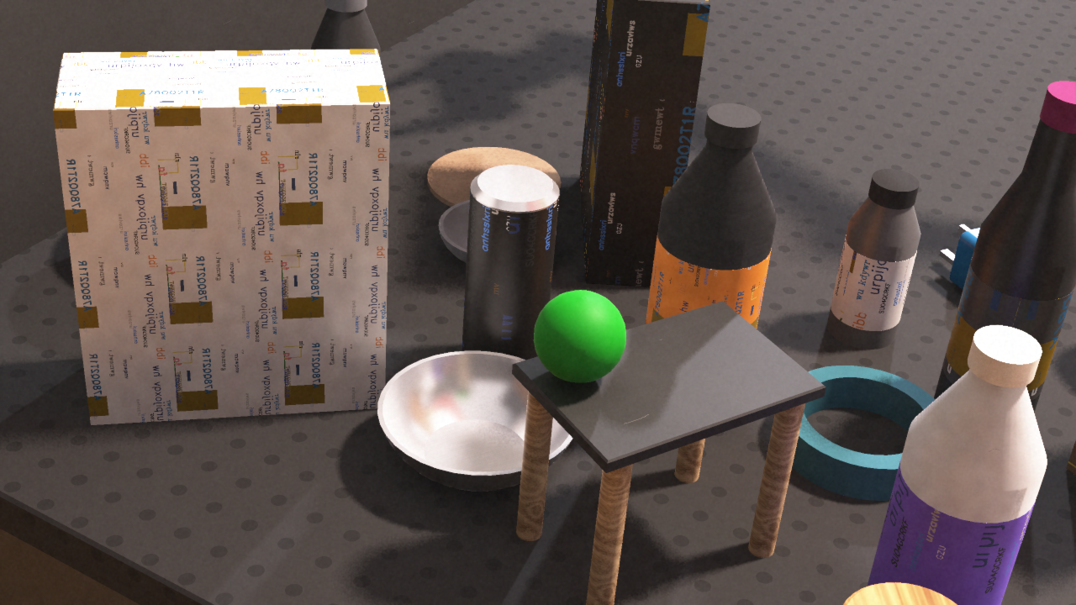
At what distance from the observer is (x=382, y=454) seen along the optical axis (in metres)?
0.881

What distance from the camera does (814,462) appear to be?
0.880 meters

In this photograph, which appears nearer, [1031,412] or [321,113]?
[1031,412]

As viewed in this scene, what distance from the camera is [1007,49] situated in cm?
145.0

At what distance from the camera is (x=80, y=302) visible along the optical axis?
83.5cm

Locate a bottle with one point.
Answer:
(876,263)

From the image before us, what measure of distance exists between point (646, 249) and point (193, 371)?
12.88 inches

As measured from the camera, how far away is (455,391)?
910 millimetres

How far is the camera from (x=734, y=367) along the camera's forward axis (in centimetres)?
78.0

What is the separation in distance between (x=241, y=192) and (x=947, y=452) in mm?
393

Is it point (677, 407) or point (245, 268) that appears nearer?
point (677, 407)

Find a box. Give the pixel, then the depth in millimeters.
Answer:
[226,229], 826 millimeters

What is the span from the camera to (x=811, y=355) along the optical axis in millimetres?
996

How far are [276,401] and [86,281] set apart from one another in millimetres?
136

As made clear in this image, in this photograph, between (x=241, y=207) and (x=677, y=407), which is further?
(x=241, y=207)

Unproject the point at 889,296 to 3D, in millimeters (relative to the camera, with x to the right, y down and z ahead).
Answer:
(231, -4, 984)

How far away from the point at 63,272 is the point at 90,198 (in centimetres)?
23.3

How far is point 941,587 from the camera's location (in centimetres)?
71.5

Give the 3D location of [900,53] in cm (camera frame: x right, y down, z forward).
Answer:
(34.4, -23.6, 142.3)
